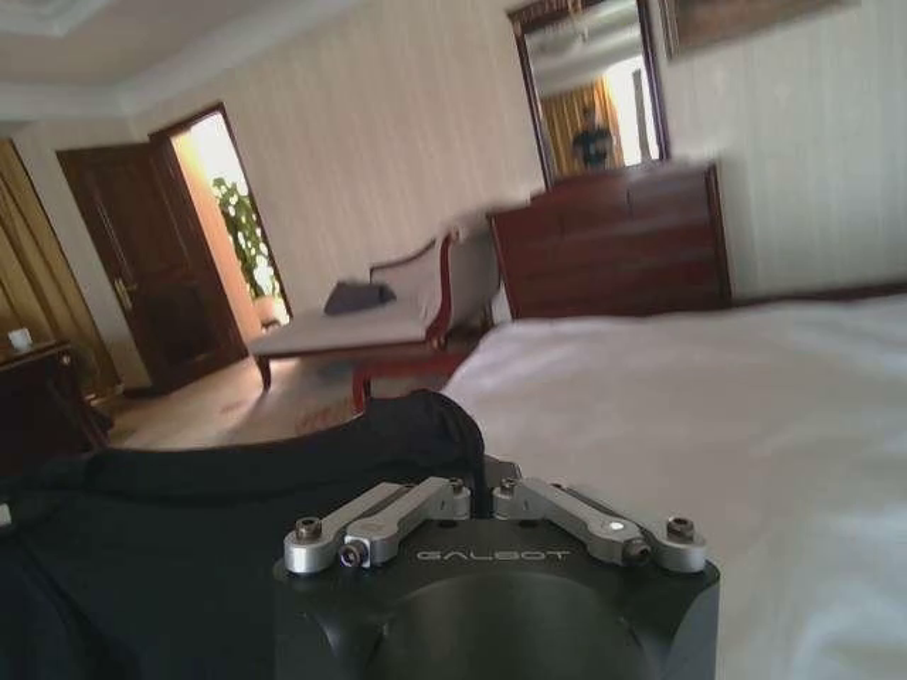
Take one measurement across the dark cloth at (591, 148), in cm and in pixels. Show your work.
Physical size ≈ 20.0 cm
Edges: (591, 131), (591, 167)
Size in pixels = 167 - 131 = 36 px
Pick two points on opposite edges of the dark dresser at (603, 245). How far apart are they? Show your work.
Physical size ≈ 112.5 cm
Edges: (499, 258), (721, 232)
Size in pixels = √((721 - 499)² + (258 - 232)²) = 224 px
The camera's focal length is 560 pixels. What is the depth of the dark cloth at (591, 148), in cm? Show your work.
Distance from the camera = focal length · physical size / size in pixels = 560 · 20.0 / 36 = 311.1 cm
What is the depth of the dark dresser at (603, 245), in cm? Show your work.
Distance from the camera = focal length · physical size / size in pixels = 560 · 112.5 / 224 = 281.2 cm
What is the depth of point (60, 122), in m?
4.185
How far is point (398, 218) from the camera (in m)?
3.880
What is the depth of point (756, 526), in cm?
62.8
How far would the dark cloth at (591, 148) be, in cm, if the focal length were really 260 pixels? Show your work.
Distance from the camera = focal length · physical size / size in pixels = 260 · 20.0 / 36 = 144.4 cm
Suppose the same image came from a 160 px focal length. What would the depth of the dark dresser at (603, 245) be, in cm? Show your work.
Distance from the camera = focal length · physical size / size in pixels = 160 · 112.5 / 224 = 80.4 cm
